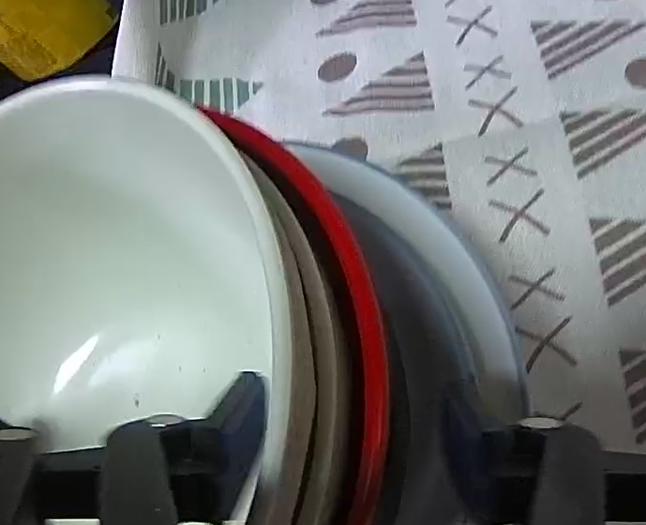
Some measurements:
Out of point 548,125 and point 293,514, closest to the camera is point 293,514.
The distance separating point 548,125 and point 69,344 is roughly 17 cm.
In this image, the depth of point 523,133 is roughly 24 cm.
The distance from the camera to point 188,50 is 32 cm.
